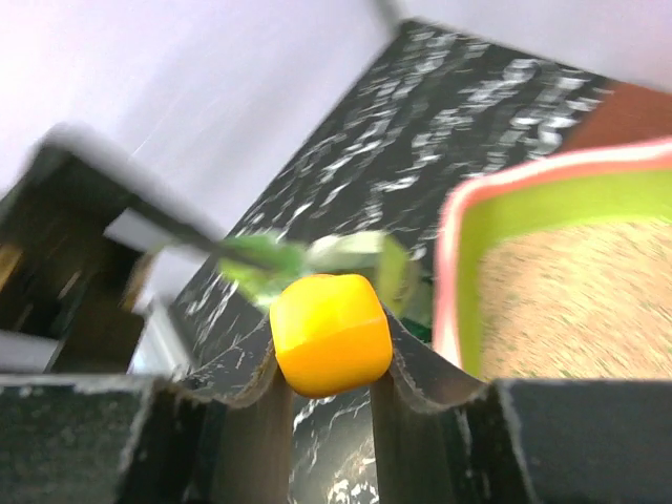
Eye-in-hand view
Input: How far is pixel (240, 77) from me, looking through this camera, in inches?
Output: Around 27.2in
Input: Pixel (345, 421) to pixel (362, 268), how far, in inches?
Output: Around 11.3in
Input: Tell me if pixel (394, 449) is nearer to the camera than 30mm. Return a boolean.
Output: False
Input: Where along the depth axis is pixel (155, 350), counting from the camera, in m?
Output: Around 0.785m
